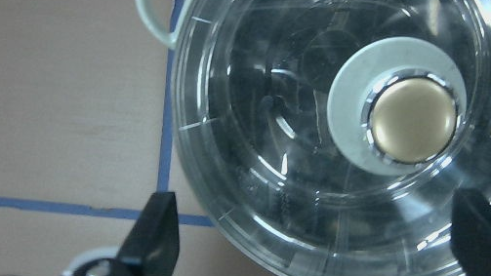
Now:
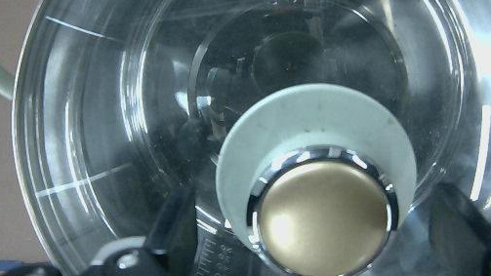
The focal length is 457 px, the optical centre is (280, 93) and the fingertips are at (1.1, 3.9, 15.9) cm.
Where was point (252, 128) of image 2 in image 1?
[359, 64]
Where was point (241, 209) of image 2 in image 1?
[348, 120]
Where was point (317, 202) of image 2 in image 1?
[410, 105]
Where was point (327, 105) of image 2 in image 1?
[413, 51]
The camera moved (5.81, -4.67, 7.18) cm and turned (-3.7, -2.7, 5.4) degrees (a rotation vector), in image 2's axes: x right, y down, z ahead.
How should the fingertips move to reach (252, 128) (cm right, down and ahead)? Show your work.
Match in image 1: (359, 64)
Lens distortion: small
Corrected for the turn = (359, 64) rotated by (3.7, 2.7, -5.4) degrees = (377, 25)
Shift in x = 377 − 252 = 125 px
Pixels from centre = 377 − 280 = 97 px
Depth = (focal length × move right − pixels from centre × move ahead) ÷ shift = (457 × 5.81 − 97 × 7.18) ÷ 125 = (2655.17 − 696.46) ÷ 125 = 1958.71 ÷ 125 = 15.7 cm
Right of the camera = (x − centre x) × depth ÷ focal length = (252 − 280) × 15.7 ÷ 457 = -1.0 cm
Down from the camera = (y − centre y) × depth ÷ focal length = (128 − 93) × 15.7 ÷ 457 = 1.2 cm
Offset = (right, down, depth) − fingertips = (-1.0, 1.2, 15.7) − (1.1, 3.9, 15.9) = (-2.1, -2.7, -0.2) cm
Between the fingers? no
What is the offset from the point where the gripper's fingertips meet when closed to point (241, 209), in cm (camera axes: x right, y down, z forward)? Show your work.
Match in image 1: (348, 120)
Lens distortion: small
Corrected for the turn = (348, 120) rotated by (3.7, 2.7, -5.4) degrees = (371, 83)
Shift in x = 371 − 241 = 130 px
Pixels from centre = 371 − 280 = 91 px
Depth = (focal length × move right − pixels from centre × move ahead) ÷ shift = (457 × 5.81 − 91 × 7.18) ÷ 130 = (2655.17 − 653.38) ÷ 130 = 2001.79 ÷ 130 = 15.4 cm
Right of the camera = (x − centre x) × depth ÷ focal length = (241 − 280) × 15.4 ÷ 457 = -1.3 cm
Down from the camera = (y − centre y) × depth ÷ focal length = (209 − 93) × 15.4 ÷ 457 = 3.9 cm
Offset = (right, down, depth) − fingertips = (-1.3, 3.9, 15.4) − (1.1, 3.9, 15.9) = (-2.4, 0.0, -0.5) cm
Between the fingers? maybe
